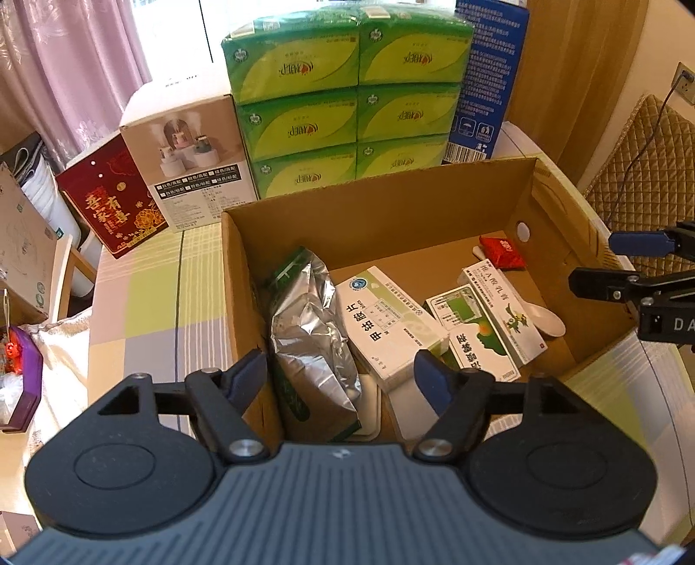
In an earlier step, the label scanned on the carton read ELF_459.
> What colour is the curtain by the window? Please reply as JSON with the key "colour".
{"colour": "pink"}
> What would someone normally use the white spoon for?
Scooping or stirring food
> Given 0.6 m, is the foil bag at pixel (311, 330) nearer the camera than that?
Yes
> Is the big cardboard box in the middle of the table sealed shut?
No, its top is open.
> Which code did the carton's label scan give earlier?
ELF_459
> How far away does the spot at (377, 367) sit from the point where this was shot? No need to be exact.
~0.26 m
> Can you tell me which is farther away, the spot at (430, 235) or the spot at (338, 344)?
The spot at (430, 235)
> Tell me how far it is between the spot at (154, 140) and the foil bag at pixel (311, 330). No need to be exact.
~0.23 m
